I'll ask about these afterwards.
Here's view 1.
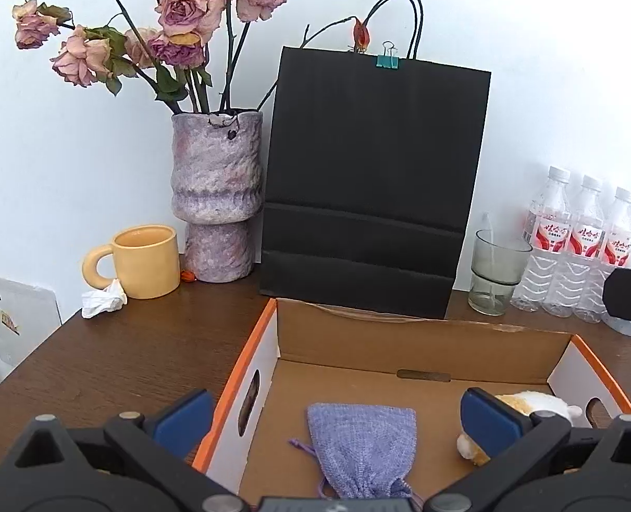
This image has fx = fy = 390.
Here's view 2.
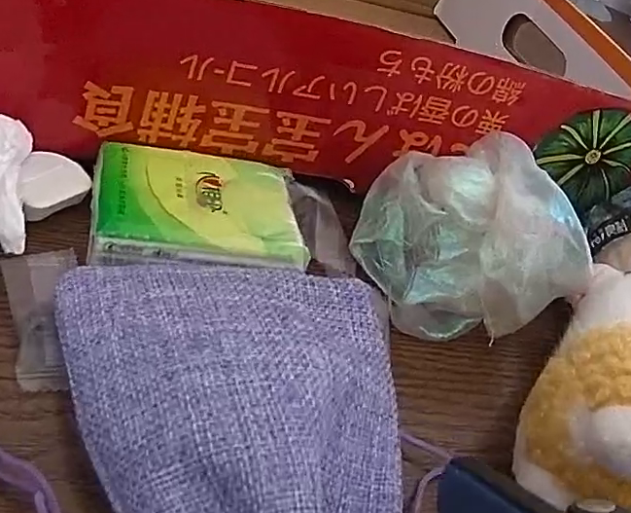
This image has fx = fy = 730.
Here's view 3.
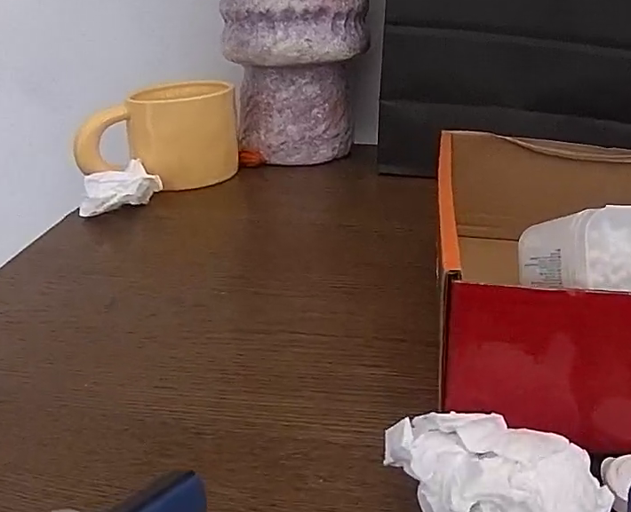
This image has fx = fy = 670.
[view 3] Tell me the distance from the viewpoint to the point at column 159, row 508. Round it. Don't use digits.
Eleven centimetres.
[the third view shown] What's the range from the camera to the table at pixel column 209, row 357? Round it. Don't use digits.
Thirty-two centimetres.
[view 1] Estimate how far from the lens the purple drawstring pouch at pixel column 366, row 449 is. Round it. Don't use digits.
Twenty-five centimetres.
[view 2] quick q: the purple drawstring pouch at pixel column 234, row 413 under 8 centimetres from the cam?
No.
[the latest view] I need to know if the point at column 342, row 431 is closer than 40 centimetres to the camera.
Yes.
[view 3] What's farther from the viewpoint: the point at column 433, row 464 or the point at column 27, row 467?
The point at column 27, row 467.
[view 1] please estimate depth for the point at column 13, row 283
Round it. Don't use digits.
Eighty-one centimetres.
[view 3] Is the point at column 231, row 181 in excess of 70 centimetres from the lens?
No.
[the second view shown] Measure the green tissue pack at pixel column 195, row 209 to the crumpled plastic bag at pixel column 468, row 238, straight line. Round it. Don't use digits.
Nine centimetres.
